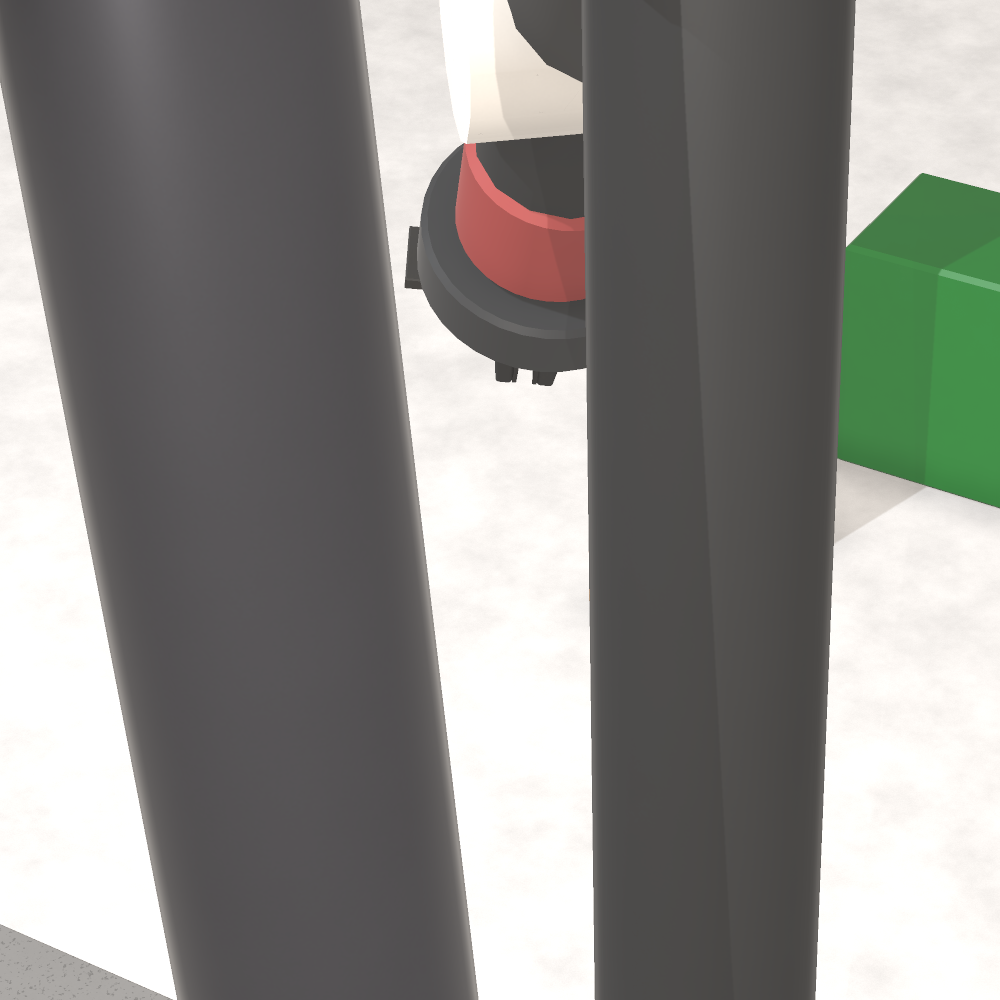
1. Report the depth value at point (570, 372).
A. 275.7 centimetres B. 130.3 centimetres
A
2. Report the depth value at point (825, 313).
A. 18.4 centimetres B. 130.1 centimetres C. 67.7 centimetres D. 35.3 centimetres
C
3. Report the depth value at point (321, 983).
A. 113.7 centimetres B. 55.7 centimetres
B
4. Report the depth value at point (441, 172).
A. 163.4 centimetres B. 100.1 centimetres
B
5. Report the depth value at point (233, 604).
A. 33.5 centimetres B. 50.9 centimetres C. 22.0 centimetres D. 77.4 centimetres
B
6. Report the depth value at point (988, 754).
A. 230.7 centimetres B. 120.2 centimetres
A
